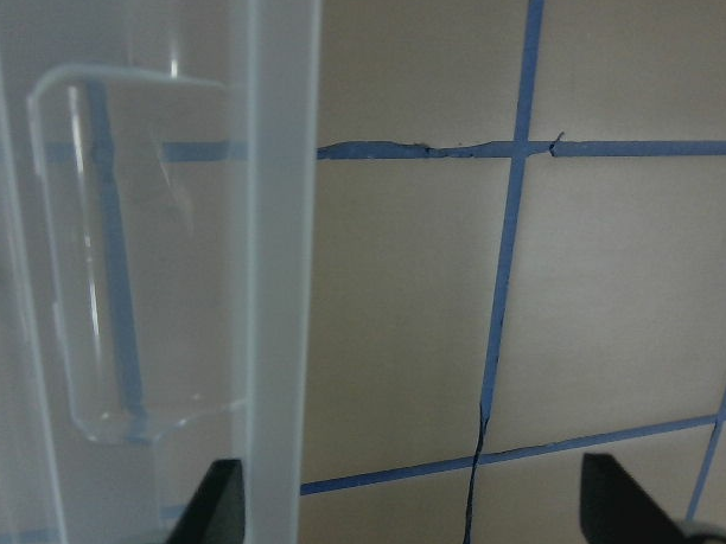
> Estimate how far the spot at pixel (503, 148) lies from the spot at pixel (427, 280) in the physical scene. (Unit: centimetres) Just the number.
9.6
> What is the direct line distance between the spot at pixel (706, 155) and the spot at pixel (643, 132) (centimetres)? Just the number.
5.9
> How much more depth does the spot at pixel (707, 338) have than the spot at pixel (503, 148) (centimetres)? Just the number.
10.3
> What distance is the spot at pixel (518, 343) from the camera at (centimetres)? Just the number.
39.5
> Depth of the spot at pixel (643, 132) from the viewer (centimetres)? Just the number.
35.8
